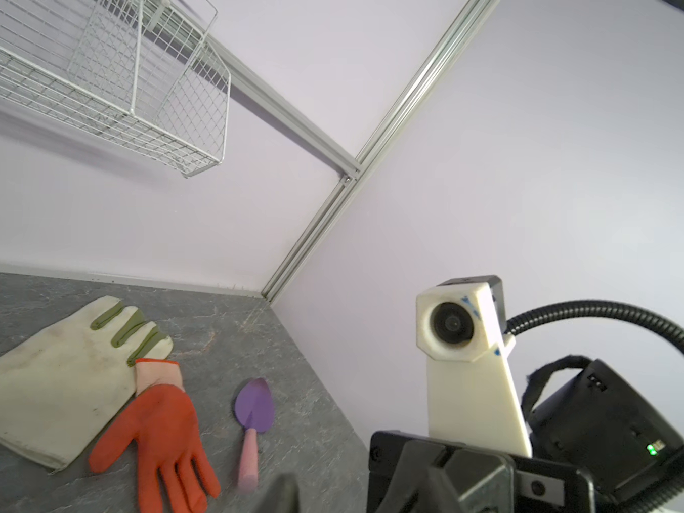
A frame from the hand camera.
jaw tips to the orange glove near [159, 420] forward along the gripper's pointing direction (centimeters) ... 26.7
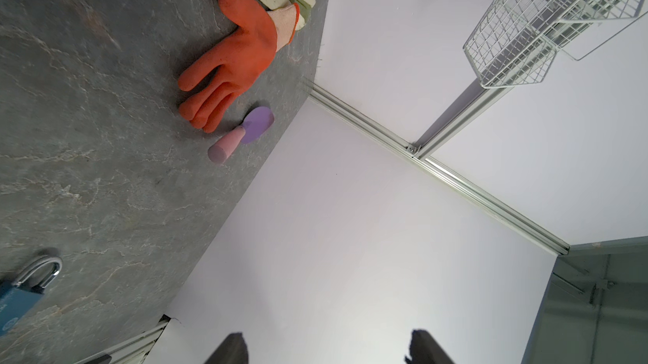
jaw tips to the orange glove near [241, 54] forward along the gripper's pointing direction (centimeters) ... 28.4
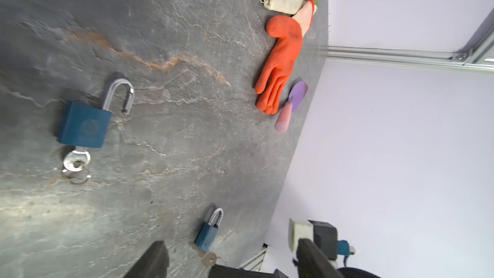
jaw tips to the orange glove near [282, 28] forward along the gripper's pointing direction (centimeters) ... 28.9
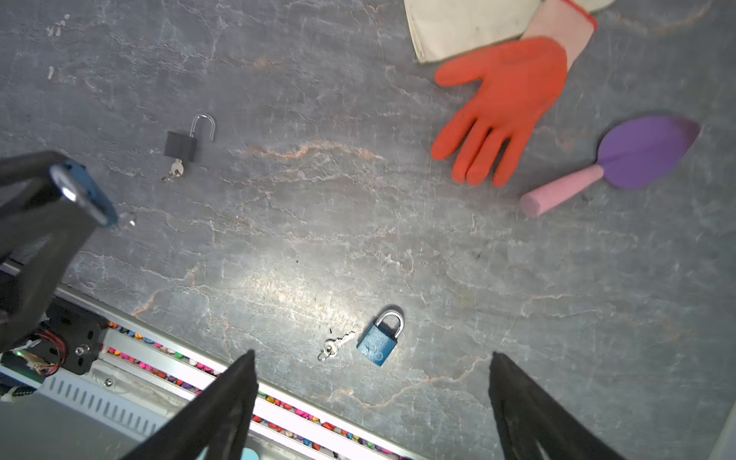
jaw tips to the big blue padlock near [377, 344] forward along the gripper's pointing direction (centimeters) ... 15.2
